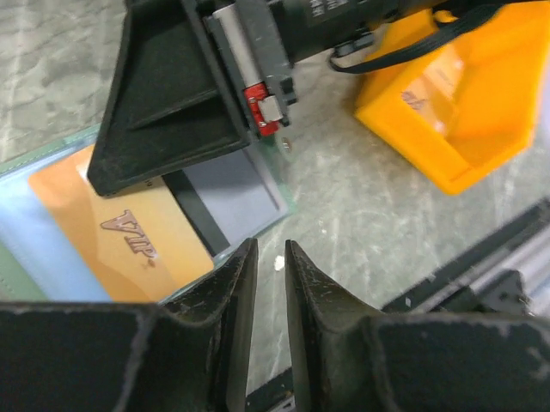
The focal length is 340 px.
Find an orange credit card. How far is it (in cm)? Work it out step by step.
Position in the image: (134, 238)
Edge pixels: (80, 252), (168, 189)
Size in the image = √((168 − 80)² + (252 − 189)²) = 108 px
Real size ≈ 5.2 cm
Distance from the camera = focal length × real size / size in the image = 340 × 5.2 / 108 = 16.4 cm
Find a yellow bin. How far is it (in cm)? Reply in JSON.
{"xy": [455, 109], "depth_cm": 30.6}
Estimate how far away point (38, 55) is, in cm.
16.7
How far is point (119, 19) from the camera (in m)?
0.19
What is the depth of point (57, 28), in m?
0.17
